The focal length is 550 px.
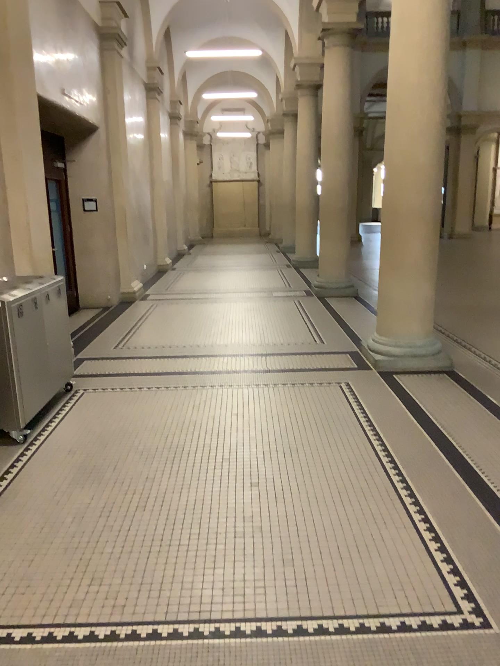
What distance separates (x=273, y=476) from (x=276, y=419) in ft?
2.87

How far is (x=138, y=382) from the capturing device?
4914 millimetres

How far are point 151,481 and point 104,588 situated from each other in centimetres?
90

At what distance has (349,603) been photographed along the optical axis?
7.24ft

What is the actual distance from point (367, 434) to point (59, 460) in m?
2.01

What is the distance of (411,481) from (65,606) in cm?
190

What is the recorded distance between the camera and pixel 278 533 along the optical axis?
268 centimetres

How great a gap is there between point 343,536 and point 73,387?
295cm

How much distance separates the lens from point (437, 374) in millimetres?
4934

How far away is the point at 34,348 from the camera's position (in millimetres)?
3936

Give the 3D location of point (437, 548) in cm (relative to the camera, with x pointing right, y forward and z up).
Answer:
(86, 252, -102)

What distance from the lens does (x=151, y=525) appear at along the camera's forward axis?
109 inches

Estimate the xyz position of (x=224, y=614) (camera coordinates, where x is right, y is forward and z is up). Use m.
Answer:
(-0.10, 2.16, -1.13)

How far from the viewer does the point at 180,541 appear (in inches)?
104

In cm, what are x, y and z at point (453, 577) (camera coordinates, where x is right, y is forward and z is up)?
(86, 234, -107)

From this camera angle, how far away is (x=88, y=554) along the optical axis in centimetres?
255

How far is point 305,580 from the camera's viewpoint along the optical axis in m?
2.35
